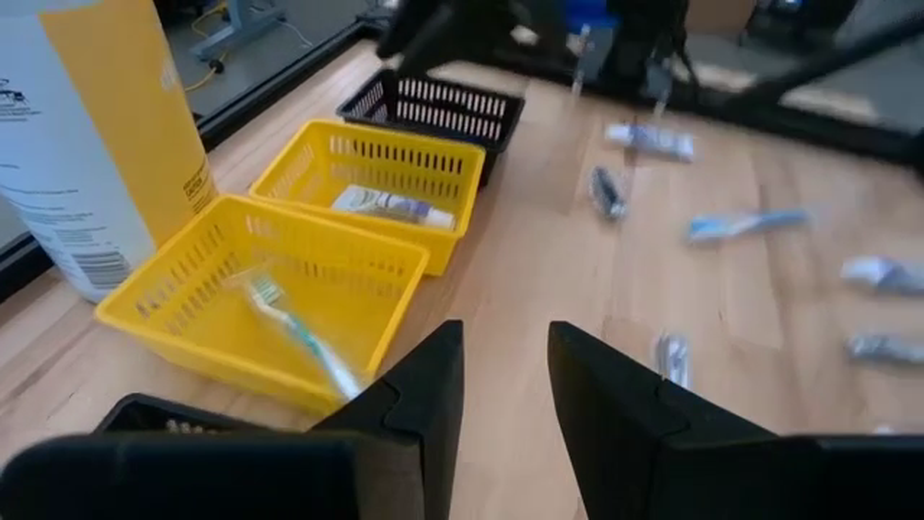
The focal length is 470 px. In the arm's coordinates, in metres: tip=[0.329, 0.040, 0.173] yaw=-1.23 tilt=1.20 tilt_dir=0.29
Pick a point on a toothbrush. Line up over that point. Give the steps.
Toothbrush: at (264, 291)
Spot straight below the gripper: below the picture
Gap right in the picture ≈ -0.127 m
Gap up in the picture ≈ 0.149 m
Picture right, in the arm's axes = (cos(yaw), sin(yaw)) = (cos(-1.23), sin(-1.23)) = (0.334, -0.942)
Picture up, in the arm's axes = (-sin(yaw), cos(yaw)) = (0.942, 0.334)
Move = gap right × picture right + gap up × picture up = -0.127 × (0.334, -0.942) + 0.149 × (0.942, 0.334) = (0.098, 0.169) m
Goal = tip + move = (0.329, 0.040) + (0.098, 0.169) = (0.427, 0.209) m
Distance to move = √(0.098² + 0.169²) = 0.195 m
Lined up already (within 0.02 m)? 0.195 ≥ 0.02, so no
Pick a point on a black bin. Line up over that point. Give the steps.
Black bin: at (430, 107)
Spot straight below the gripper: below the picture
Gap right in the picture ≈ -0.035 m
Gap up in the picture ≈ 0.412 m
Picture right, in the arm's axes = (cos(yaw), sin(yaw)) = (cos(-1.23), sin(-1.23)) = (0.334, -0.942)
Picture up, in the arm's axes = (-sin(yaw), cos(yaw)) = (0.942, 0.334)
Move = gap right × picture right + gap up × picture up = -0.035 × (0.334, -0.942) + 0.412 × (0.942, 0.334) = (0.376, 0.171) m
Goal = tip + move = (0.329, 0.040) + (0.376, 0.171) = (0.705, 0.211) m
Distance to move = √(0.376² + 0.171²) = 0.413 m
Lined up already (within 0.02 m)? 0.413 ≥ 0.02, so no
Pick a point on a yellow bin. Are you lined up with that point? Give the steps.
Yellow bin: at (338, 153)
Spot straight below the gripper: below the picture
Gap right in the picture ≈ -0.109 m
Gap up in the picture ≈ 0.301 m
Picture right, in the arm's axes = (cos(yaw), sin(yaw)) = (cos(-1.23), sin(-1.23)) = (0.334, -0.942)
Picture up, in the arm's axes = (-sin(yaw), cos(yaw)) = (0.942, 0.334)
Move = gap right × picture right + gap up × picture up = -0.109 × (0.334, -0.942) + 0.301 × (0.942, 0.334) = (0.247, 0.203) m
Goal = tip + move = (0.329, 0.040) + (0.247, 0.203) = (0.576, 0.243) m
Distance to move = √(0.247² + 0.203²) = 0.320 m
Lined up (within 0.02 m)? 0.320 ≥ 0.02, so no
